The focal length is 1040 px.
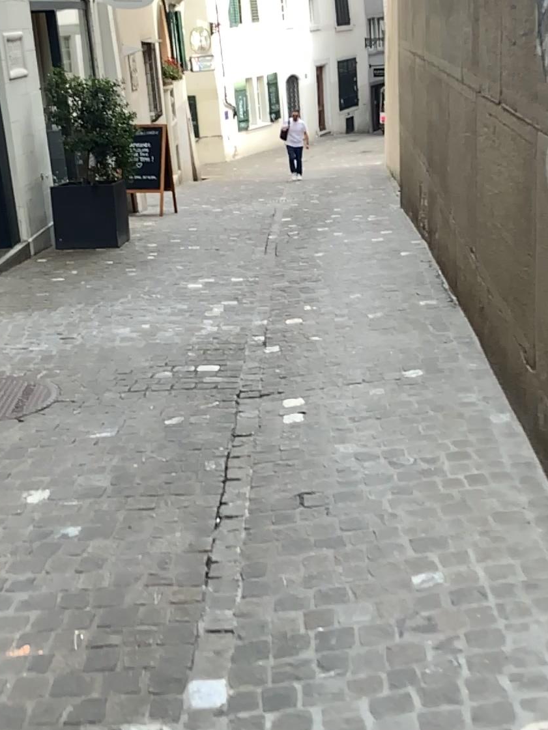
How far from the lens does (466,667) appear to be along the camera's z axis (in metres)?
2.58

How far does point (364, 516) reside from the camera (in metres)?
3.48

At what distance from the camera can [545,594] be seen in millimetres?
2849

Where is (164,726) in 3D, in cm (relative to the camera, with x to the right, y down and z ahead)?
(-25, 84, 251)

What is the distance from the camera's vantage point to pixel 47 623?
2.99m

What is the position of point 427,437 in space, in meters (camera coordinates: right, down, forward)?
(0.60, 0.28, 4.06)

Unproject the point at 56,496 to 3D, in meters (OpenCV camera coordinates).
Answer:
(-0.78, 0.47, 3.82)

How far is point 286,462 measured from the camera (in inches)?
157

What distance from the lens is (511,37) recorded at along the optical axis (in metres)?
3.78

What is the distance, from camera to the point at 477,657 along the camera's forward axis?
2610 mm

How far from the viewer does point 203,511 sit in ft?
11.9

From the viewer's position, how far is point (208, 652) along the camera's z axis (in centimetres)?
280
